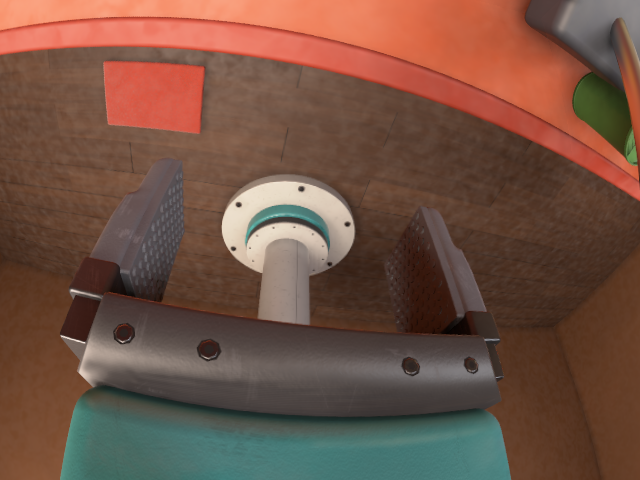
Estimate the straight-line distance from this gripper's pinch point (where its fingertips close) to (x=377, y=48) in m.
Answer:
0.16

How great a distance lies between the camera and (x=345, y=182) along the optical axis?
118.9cm

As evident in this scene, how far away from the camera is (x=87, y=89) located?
0.84 metres

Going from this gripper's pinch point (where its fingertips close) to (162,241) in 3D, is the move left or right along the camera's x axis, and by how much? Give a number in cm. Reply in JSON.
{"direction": "left", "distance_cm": 4.2}

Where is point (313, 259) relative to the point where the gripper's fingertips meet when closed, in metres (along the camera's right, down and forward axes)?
(-0.016, 0.085, 1.145)

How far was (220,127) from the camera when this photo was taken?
100.7 centimetres

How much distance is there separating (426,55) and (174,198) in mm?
206

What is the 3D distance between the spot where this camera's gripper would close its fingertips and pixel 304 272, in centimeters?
100.0

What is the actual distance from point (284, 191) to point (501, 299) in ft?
5.06

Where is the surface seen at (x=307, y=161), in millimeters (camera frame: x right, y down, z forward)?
(-44, -274, 1120)

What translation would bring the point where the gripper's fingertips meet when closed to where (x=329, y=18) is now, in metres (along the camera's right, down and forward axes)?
(0.016, -0.144, 0.059)

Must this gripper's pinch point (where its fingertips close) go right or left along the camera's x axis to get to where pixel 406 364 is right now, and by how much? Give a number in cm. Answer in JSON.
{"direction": "right", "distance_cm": 2.9}

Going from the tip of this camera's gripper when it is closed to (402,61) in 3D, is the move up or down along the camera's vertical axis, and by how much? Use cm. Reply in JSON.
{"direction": "up", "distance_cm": 12.2}

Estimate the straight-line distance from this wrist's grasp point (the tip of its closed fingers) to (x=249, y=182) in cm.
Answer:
109.1

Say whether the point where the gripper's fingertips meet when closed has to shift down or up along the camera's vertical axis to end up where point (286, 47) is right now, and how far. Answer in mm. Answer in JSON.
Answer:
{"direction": "up", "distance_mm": 126}

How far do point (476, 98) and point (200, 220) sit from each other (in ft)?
4.06

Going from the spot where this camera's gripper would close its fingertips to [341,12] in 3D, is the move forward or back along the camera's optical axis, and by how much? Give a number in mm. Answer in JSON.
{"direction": "forward", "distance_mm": 56}

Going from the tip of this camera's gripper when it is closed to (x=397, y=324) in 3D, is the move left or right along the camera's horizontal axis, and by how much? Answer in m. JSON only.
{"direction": "right", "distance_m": 0.041}

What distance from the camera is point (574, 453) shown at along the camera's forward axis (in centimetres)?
142.7

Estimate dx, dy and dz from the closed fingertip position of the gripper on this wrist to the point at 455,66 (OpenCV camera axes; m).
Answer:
(0.114, -0.125, 0.083)
